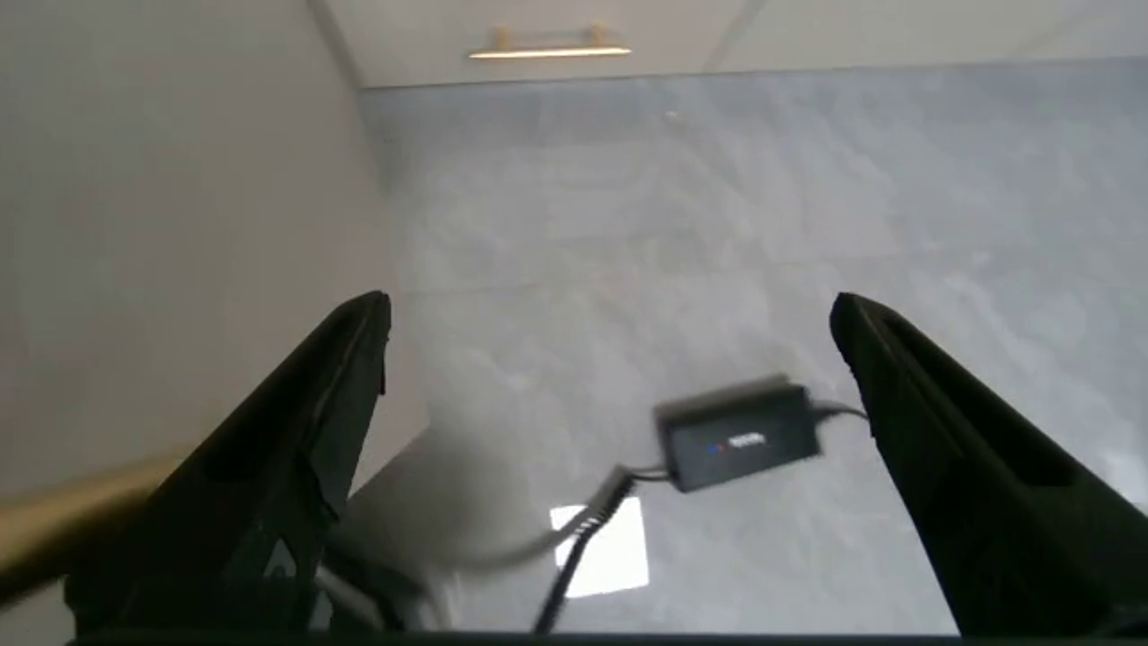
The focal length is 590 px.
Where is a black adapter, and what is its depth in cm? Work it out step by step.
Pixel: (736, 433)
Endpoints: (664, 453), (812, 410)
Size in pixels = √((812 − 664)² + (453 − 410)²) = 154 px
True size ≈ 20.0 cm
Distance from the camera = focal length × true size ÷ size in pixels = 590 × 20.0 ÷ 154 = 76.6 cm
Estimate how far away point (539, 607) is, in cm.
76.0
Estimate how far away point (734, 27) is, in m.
0.65
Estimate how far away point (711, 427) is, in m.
0.75
